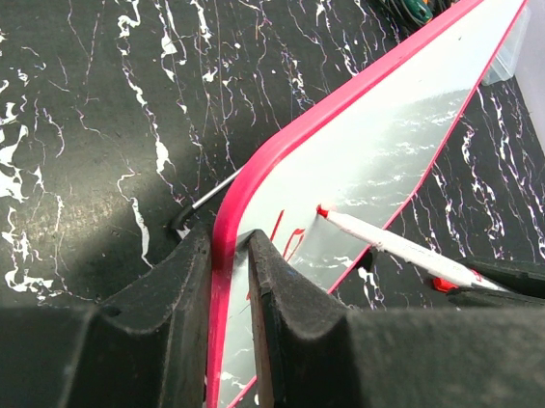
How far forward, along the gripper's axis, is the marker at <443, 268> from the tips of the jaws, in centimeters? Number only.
1.2

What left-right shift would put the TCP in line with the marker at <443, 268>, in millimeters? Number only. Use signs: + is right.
100

